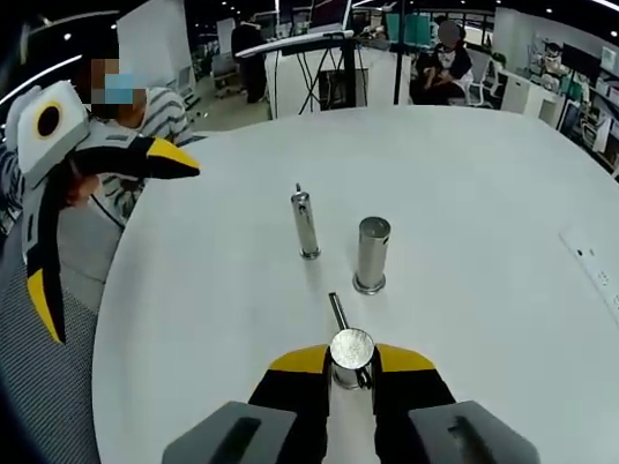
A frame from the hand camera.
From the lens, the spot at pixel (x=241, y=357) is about 158 millimeters away.
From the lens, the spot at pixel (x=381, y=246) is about 145 millimeters away.
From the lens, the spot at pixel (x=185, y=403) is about 132 millimeters away.
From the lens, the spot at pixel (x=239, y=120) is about 2583 millimeters away.
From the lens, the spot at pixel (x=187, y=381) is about 145 millimeters away.
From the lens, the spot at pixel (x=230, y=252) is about 230 millimeters away.
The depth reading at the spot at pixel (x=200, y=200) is 300 millimeters.
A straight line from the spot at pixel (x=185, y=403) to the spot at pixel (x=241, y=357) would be 63 millimeters long.
